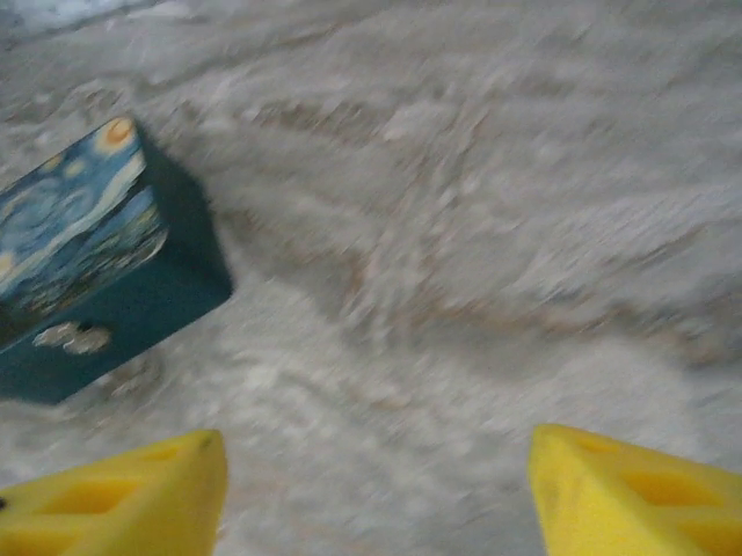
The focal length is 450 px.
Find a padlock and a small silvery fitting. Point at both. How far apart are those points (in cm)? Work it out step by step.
Padlock: at (82, 261), depth ≈ 25.9 cm
Small silvery fitting: at (72, 337), depth ≈ 26.5 cm
Offset across the image ≈ 4.6 cm
Depth offset = 26.5 - 25.9 = 0.6 cm
Distance = sqrt(offset across the image^2 + depth offset^2) = sqrt(4.6^2 + 0.6^2) = 4.6 cm
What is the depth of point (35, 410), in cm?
32.4
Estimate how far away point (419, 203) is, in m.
0.29
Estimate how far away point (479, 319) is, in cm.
25.4
